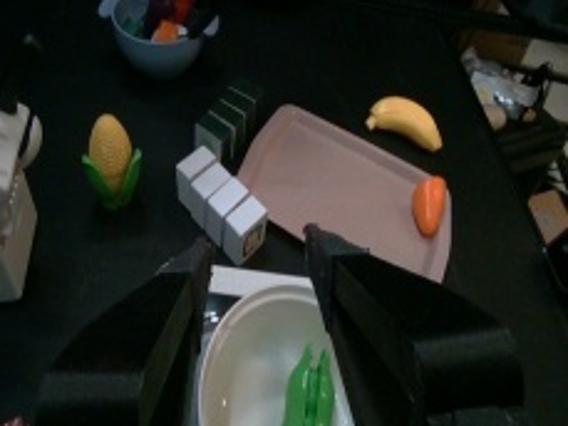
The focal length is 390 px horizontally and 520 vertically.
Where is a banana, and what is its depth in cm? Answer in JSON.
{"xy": [398, 115], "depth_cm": 49.2}
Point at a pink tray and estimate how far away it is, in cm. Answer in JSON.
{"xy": [301, 167], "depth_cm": 45.1}
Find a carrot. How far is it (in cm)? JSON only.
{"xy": [430, 196], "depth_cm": 40.6}
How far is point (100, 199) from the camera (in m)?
0.399
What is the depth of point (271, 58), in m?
0.569
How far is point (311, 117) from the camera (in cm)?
48.8
